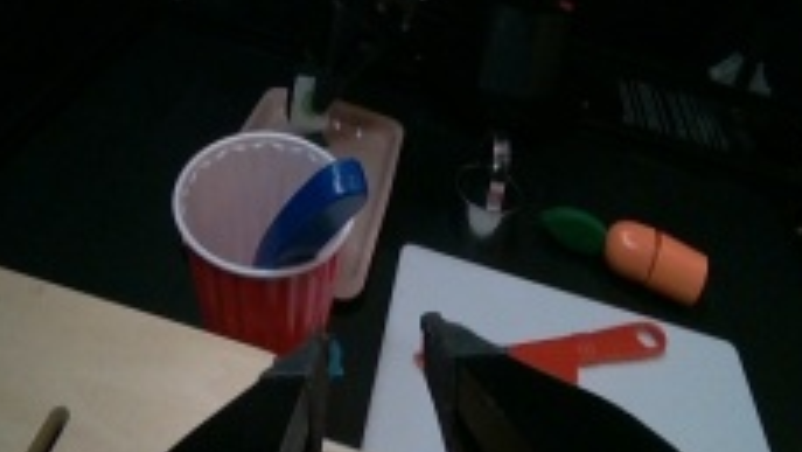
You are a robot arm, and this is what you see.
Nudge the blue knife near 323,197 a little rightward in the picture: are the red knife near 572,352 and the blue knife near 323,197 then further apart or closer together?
Closer together
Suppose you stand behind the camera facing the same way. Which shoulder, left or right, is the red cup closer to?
Left
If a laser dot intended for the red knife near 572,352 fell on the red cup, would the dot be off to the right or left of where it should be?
Left
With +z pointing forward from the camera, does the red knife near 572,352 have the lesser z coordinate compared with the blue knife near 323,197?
No
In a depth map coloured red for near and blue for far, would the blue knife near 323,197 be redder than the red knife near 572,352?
Yes
